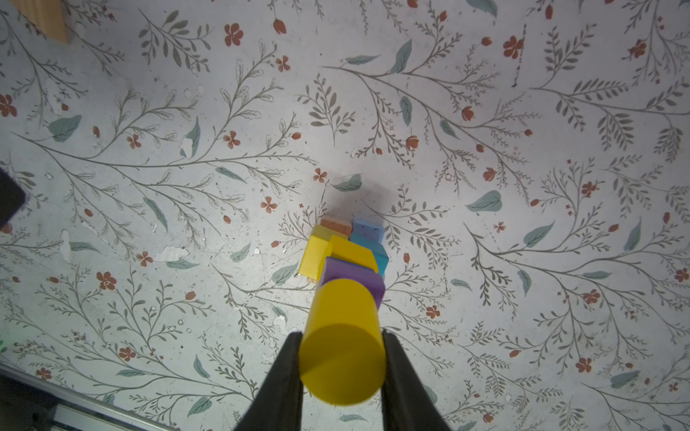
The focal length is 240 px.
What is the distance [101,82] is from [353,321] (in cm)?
28.1

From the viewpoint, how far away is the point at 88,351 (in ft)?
0.825

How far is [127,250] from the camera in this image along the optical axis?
0.232m

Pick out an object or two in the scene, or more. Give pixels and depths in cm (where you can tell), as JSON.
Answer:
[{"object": "tan ribbed triangular block", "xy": [45, 15]}, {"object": "yellow cylinder", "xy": [342, 358], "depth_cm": 7.9}, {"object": "purple block", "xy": [354, 277]}]

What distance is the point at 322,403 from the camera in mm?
266

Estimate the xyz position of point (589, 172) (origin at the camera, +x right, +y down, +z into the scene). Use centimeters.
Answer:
(23.0, -3.3, 22.4)

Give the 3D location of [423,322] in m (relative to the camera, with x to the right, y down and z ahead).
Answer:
(0.084, 0.110, 0.250)

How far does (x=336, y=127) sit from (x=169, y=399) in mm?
324

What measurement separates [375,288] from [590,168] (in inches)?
9.92

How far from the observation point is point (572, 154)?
0.724 ft

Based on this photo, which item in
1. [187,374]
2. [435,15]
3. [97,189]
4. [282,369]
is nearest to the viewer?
[282,369]

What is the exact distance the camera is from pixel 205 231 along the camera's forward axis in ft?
0.754

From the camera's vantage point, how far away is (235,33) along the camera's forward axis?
20.0 centimetres

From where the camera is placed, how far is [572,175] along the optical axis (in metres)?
0.224

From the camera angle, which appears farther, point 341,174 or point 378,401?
point 378,401

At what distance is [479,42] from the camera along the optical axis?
203 mm

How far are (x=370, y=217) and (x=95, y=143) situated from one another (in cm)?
25.5
